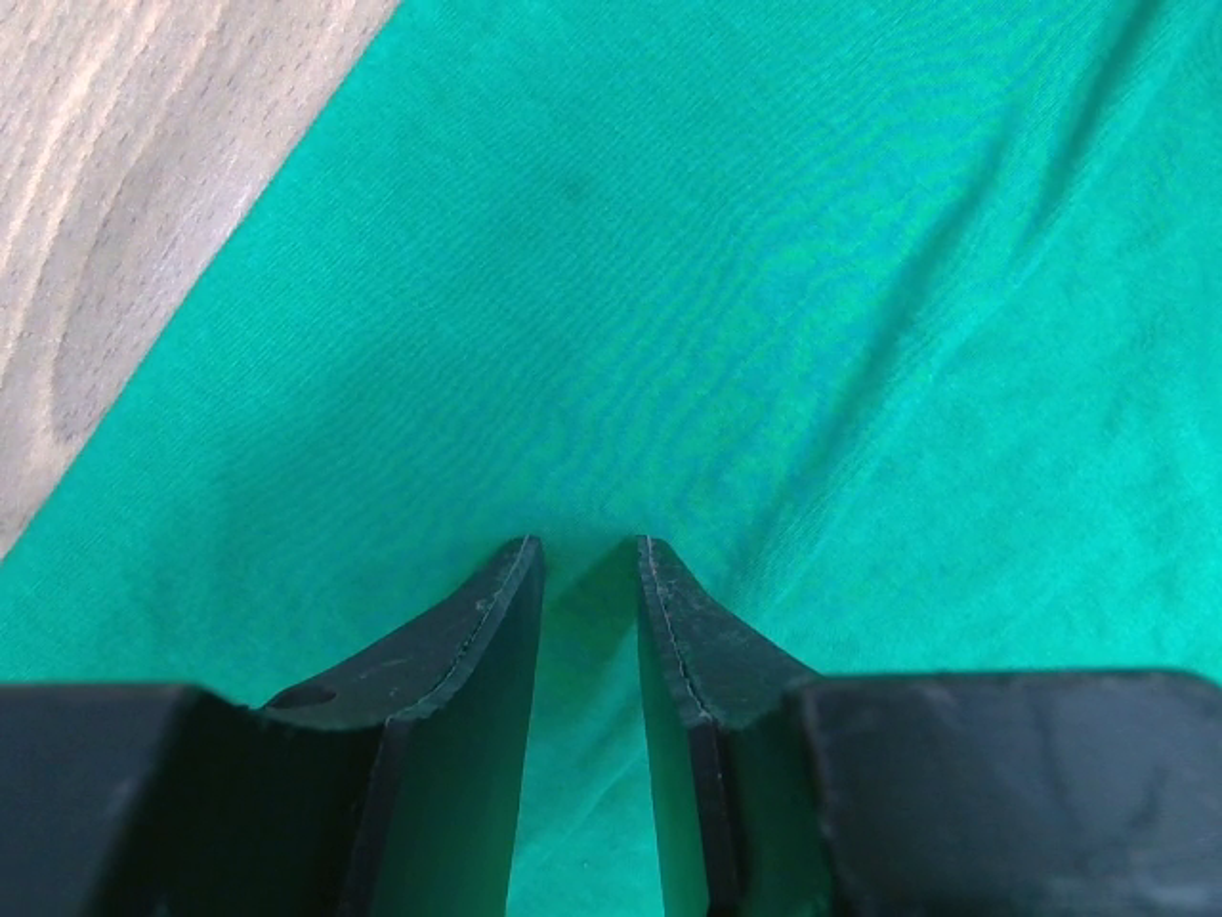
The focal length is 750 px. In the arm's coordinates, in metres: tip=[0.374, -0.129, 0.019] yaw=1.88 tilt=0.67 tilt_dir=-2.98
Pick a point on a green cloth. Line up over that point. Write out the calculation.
Green cloth: at (825, 295)
Going straight down, the gripper lands at: (585, 545)
Offset right in the picture ≈ 0.047 m
Offset up in the picture ≈ 0.050 m
Picture right, in the arm's axes = (cos(yaw), sin(yaw)) = (cos(1.88), sin(1.88)) = (-0.304, 0.953)
Picture up, in the arm's axes = (-sin(yaw), cos(yaw)) = (-0.953, -0.304)
Move = offset right · picture right + offset up · picture up = 0.047 · (-0.304, 0.953) + 0.050 · (-0.953, -0.304) = (-0.062, 0.030) m
Target = tip + move = (0.374, -0.129) + (-0.062, 0.030) = (0.312, -0.099) m
Distance to move = √((-0.062)² + 0.030²) = 0.069 m
Lined up before the move (within 0.02 m)? 0.069 ≥ 0.02, so no
